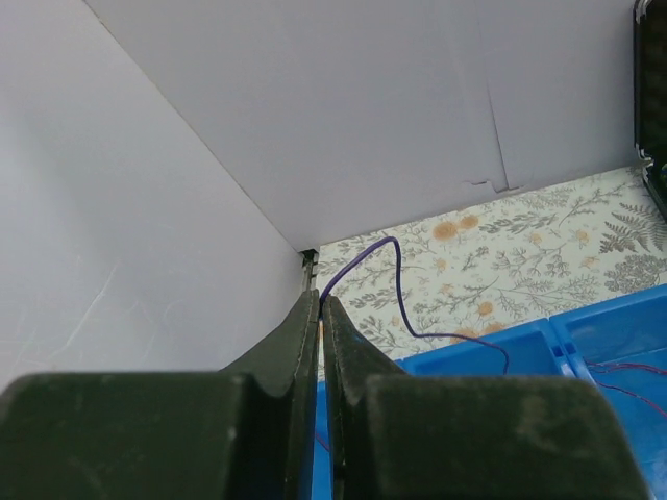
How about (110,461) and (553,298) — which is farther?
(553,298)

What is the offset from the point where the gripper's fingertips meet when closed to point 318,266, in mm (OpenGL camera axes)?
(-11, -5, -615)

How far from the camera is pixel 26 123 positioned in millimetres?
382

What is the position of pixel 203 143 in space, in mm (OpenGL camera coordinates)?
(-187, 171, -629)

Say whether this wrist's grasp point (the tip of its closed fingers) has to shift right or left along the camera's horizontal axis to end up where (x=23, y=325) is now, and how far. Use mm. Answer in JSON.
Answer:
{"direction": "left", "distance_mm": 253}

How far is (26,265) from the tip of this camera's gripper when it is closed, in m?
0.331

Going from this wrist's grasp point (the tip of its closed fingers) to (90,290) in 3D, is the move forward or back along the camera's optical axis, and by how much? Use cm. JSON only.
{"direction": "forward", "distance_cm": 25.2}

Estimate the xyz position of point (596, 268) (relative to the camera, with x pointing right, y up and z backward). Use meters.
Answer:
(0.350, -0.019, -0.521)

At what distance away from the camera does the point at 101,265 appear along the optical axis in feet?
1.377

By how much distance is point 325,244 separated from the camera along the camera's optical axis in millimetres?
789

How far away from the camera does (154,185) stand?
0.514 meters

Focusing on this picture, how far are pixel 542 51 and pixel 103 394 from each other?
61.0cm

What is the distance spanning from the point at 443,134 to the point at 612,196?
0.252 m

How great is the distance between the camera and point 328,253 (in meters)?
0.773

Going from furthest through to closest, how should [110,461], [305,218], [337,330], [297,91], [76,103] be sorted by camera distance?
[305,218]
[297,91]
[76,103]
[337,330]
[110,461]

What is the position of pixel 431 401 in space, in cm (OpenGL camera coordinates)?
(0.9, -1.2, -3.3)

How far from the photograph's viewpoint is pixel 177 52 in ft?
1.737

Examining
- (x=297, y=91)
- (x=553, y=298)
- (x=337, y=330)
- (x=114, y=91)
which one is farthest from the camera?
(x=297, y=91)

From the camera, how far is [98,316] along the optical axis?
1.323ft

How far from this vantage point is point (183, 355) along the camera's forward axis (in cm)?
49.2

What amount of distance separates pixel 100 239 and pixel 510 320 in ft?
1.641

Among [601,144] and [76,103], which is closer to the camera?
[76,103]

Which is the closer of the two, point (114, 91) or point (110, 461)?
point (110, 461)

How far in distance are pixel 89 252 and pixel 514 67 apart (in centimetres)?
54.8

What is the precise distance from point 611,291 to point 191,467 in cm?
59.0

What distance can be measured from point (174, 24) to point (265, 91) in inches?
5.31

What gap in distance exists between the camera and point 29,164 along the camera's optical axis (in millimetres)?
376
